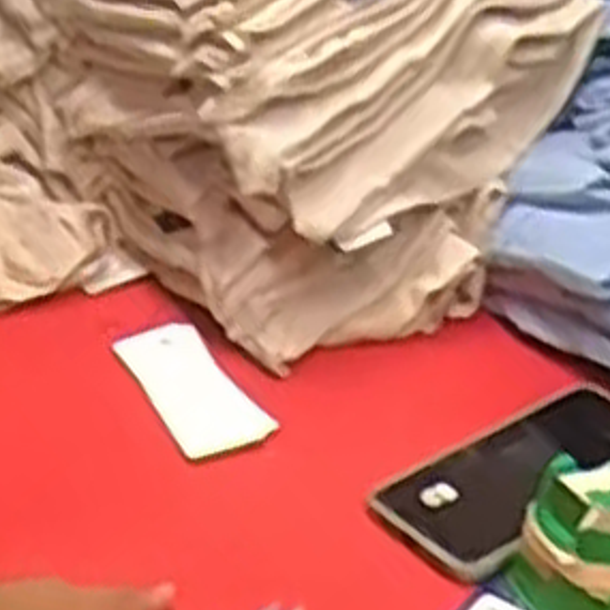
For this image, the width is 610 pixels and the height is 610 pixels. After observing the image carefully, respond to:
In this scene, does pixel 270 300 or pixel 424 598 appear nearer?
pixel 424 598

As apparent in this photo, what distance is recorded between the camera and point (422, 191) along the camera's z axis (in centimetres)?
87.2

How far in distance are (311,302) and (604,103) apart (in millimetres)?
215

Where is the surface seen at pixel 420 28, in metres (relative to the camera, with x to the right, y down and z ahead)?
(0.068, -0.163, 0.870)

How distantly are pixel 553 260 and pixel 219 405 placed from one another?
21.2cm

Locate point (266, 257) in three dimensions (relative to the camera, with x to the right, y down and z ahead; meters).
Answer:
(-0.023, -0.028, 0.861)

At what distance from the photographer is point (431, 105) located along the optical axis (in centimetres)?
87.0

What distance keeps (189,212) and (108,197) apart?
0.311 feet

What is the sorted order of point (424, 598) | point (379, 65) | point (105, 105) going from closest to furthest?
point (424, 598) → point (379, 65) → point (105, 105)

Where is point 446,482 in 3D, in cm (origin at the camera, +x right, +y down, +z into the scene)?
(7.3, 9.2, 75.4)

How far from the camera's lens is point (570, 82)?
2.986 feet

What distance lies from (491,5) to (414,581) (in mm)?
366

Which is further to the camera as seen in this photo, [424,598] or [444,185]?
[444,185]

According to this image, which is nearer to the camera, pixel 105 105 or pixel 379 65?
pixel 379 65

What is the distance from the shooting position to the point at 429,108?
0.870m

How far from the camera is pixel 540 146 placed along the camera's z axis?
0.913 metres

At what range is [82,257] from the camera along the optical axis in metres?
0.939

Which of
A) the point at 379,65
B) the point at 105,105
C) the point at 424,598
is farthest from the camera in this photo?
the point at 105,105

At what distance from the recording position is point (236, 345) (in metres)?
0.867

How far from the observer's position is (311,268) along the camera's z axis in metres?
0.873

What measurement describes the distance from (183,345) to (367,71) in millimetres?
196

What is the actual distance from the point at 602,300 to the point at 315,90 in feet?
0.651

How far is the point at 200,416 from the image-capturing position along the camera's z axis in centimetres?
80.8
